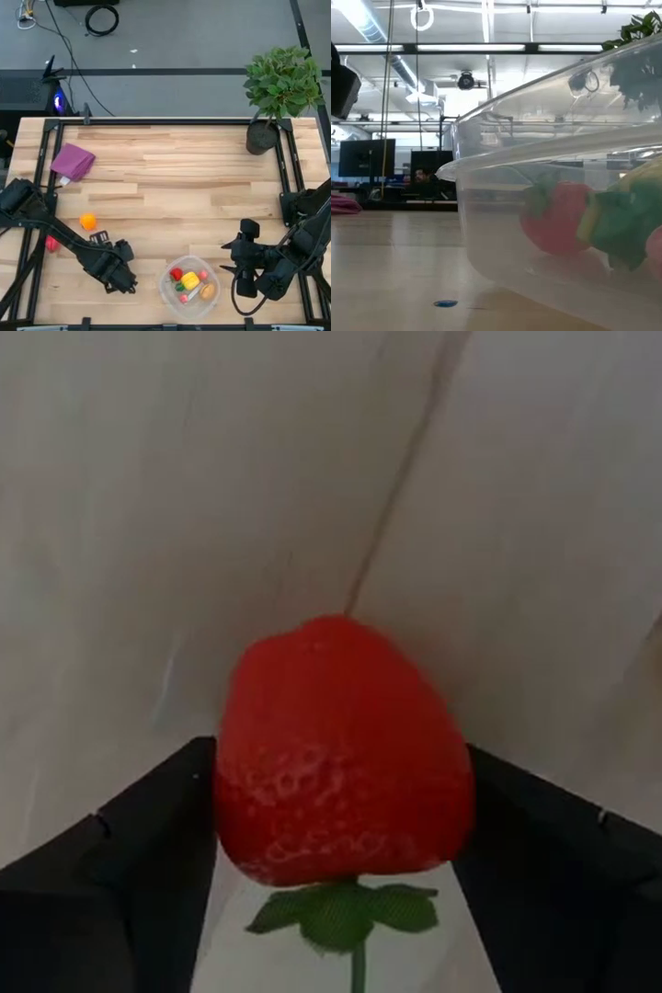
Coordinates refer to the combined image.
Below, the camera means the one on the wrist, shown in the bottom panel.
**If I'm looking through this camera, how far away is the red toy strawberry at [337, 699]?
a. 8 centimeters
b. 4 centimeters
c. 12 centimeters
d. 6 centimeters**
a.

**whether pixel [578, 913] is farther from the viewer than pixel [205, 534]
a. No
b. Yes**
a.

**Let me know whether pixel [171, 804] is farther from the camera than 15 centimeters.
a. Yes
b. No**
b.

**How far is pixel [616, 765] away from the red toy strawberry at [337, 699]?
a. 17 centimeters
b. 10 centimeters
c. 6 centimeters**
c.

